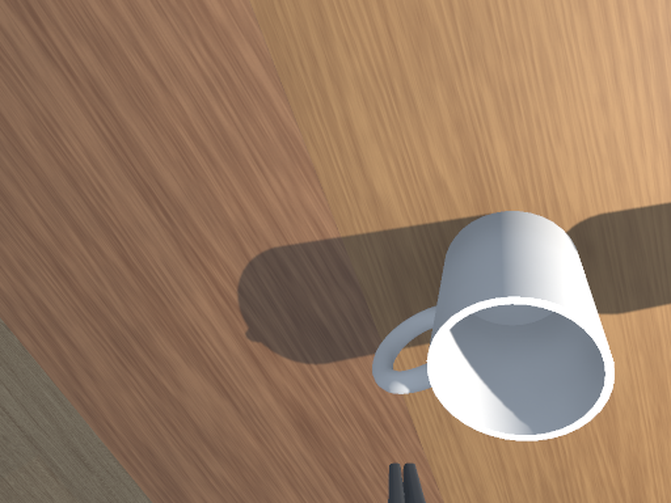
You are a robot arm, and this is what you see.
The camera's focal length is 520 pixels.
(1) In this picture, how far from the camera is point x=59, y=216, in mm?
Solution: 328
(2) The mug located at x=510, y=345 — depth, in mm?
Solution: 258
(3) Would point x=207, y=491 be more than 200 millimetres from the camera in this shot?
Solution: Yes.
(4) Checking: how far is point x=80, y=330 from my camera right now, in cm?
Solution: 36.9
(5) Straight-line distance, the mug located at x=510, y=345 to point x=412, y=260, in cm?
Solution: 6.5
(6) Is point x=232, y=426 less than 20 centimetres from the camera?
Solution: No.
